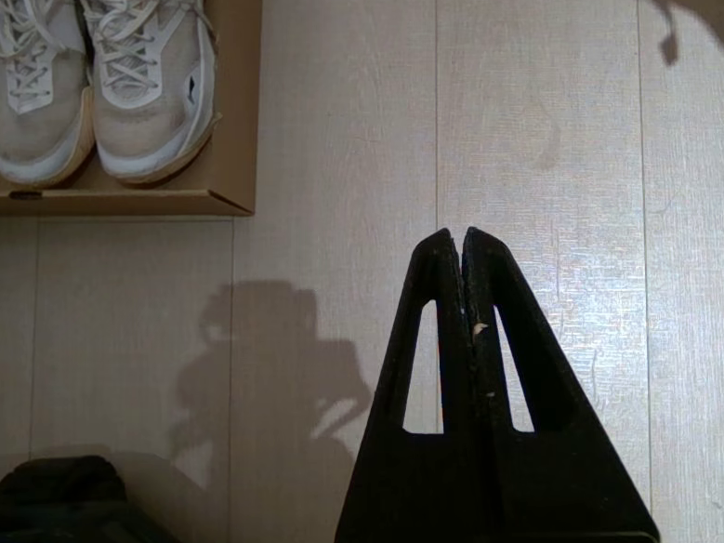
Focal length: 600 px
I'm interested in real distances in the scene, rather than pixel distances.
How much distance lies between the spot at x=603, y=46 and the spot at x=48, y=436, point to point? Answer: ~0.692 metres
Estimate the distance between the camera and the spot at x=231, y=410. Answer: ~0.615 metres
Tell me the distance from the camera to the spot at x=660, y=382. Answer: ~0.568 metres
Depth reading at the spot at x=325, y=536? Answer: ~0.597 metres
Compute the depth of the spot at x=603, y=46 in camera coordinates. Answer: ~0.590 metres
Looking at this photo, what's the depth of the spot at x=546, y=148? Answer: ~0.592 metres
